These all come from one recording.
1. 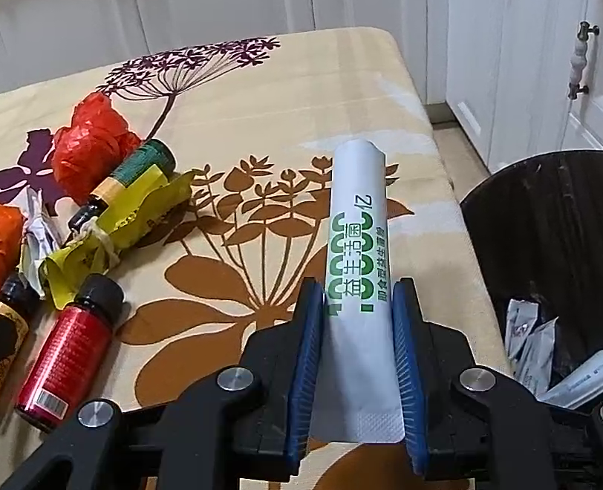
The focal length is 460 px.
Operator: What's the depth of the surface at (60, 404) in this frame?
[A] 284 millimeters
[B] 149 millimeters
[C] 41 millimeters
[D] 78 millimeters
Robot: [B] 149 millimeters
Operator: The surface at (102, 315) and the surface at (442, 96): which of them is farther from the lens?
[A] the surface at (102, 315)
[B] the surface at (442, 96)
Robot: [B] the surface at (442, 96)
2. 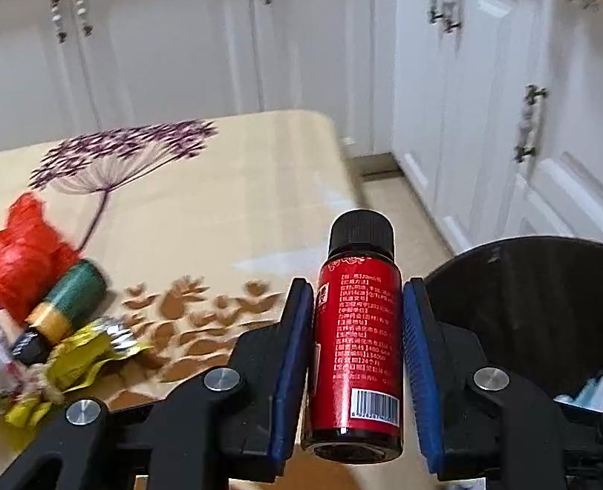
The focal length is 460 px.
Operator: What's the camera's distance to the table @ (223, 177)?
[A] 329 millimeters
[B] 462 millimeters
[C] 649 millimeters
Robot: [A] 329 millimeters
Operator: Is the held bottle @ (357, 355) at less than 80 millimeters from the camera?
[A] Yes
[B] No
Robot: [B] No
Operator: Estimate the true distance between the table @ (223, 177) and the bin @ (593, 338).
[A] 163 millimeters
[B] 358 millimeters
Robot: [B] 358 millimeters
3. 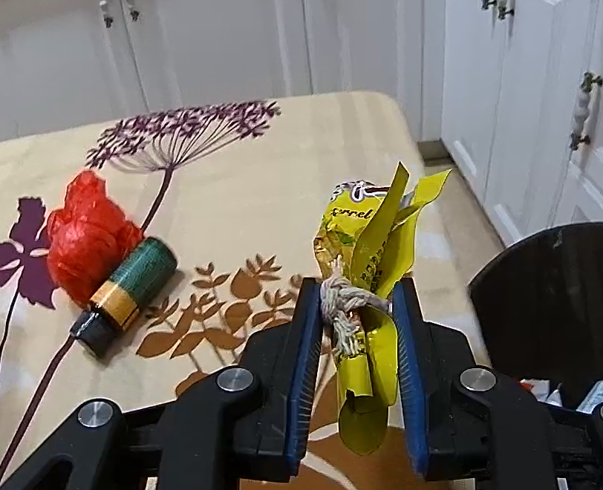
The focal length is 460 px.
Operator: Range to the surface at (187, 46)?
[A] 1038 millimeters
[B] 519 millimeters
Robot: [A] 1038 millimeters
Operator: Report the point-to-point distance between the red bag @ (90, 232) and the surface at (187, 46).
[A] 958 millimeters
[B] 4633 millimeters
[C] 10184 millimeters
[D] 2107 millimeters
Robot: [A] 958 millimeters
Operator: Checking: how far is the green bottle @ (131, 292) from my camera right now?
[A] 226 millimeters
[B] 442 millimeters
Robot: [A] 226 millimeters
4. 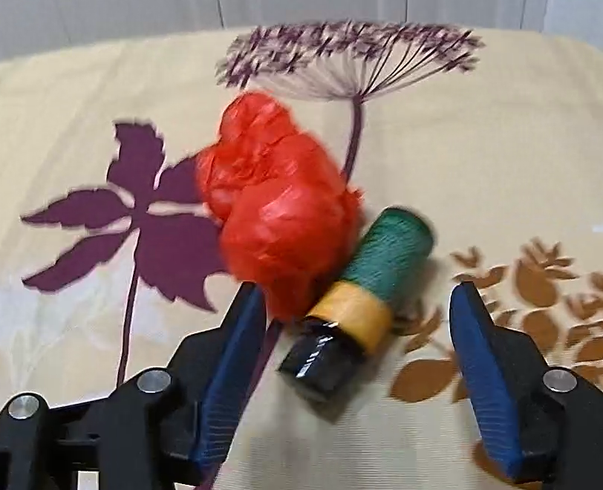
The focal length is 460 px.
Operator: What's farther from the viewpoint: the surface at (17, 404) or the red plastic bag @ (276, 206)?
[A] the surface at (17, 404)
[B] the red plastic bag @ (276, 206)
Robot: [B] the red plastic bag @ (276, 206)
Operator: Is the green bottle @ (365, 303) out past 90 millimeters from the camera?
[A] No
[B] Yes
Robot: [B] Yes
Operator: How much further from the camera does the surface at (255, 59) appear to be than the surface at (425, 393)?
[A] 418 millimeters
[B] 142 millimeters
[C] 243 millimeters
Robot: [B] 142 millimeters
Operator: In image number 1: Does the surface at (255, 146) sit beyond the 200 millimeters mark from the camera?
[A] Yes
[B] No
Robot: [A] Yes
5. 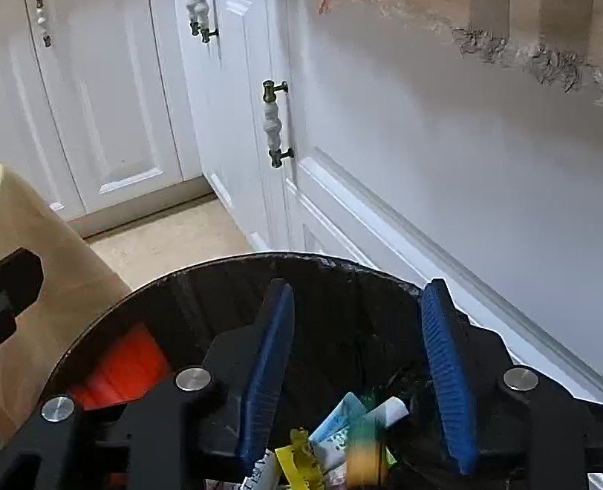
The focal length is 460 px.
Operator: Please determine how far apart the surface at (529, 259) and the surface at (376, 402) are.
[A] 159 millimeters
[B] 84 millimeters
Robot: [A] 159 millimeters
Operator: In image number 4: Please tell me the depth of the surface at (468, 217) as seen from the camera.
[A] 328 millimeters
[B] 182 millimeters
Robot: [B] 182 millimeters
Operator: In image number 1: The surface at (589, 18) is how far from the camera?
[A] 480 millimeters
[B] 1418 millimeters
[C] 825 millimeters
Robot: [A] 480 millimeters
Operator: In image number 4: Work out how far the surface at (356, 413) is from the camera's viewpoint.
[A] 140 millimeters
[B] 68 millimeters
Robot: [A] 140 millimeters
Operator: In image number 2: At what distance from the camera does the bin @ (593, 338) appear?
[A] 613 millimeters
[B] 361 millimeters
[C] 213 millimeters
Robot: [B] 361 millimeters
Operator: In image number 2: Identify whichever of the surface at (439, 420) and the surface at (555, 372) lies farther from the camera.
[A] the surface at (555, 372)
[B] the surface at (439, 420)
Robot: [A] the surface at (555, 372)
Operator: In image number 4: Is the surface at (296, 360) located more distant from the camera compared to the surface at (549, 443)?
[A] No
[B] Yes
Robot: [B] Yes
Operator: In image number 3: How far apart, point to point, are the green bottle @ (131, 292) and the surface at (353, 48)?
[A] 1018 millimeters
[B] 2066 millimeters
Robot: [A] 1018 millimeters
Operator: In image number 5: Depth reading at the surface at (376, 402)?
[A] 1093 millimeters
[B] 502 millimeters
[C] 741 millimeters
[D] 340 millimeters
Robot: [D] 340 millimeters
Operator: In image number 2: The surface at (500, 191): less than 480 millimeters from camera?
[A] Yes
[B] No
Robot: [B] No
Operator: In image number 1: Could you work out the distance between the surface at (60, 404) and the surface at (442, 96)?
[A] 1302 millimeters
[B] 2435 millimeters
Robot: [A] 1302 millimeters
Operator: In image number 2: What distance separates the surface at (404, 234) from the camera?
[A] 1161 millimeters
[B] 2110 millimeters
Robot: [A] 1161 millimeters
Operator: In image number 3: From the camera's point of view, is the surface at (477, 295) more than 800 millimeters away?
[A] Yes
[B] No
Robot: [B] No
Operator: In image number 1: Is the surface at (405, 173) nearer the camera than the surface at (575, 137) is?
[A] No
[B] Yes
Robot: [B] Yes
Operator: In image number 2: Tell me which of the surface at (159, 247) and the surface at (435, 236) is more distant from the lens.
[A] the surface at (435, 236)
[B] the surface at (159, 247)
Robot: [A] the surface at (435, 236)
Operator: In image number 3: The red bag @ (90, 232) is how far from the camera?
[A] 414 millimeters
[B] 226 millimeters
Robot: [B] 226 millimeters
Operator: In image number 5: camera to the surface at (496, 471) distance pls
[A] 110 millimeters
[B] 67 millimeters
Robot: [B] 67 millimeters
